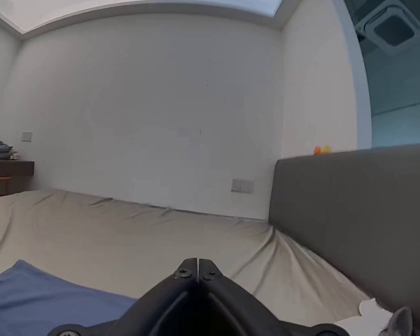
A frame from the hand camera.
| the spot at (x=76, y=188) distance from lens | 139 centimetres |
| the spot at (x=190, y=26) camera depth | 149 centimetres |
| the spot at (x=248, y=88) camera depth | 150 centimetres |
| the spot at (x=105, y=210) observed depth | 109 centimetres |
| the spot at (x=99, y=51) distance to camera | 143 centimetres |
